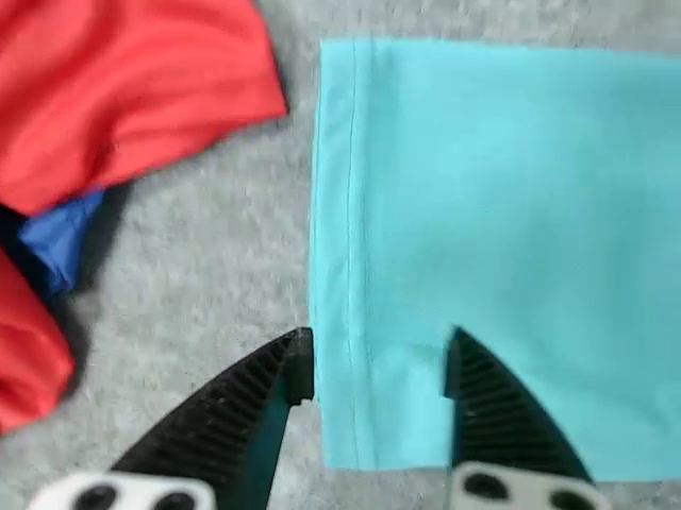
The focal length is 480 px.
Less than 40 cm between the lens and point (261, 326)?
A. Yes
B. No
A. Yes
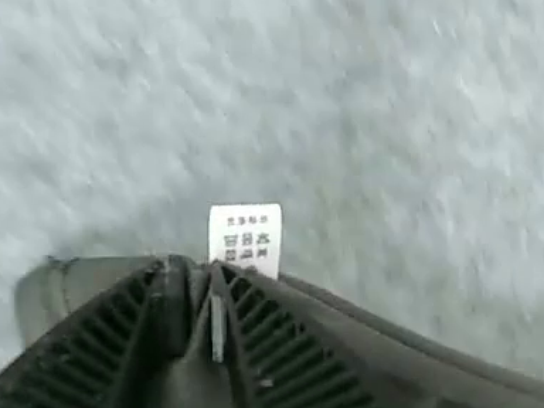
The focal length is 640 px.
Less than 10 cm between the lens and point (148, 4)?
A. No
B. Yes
A. No
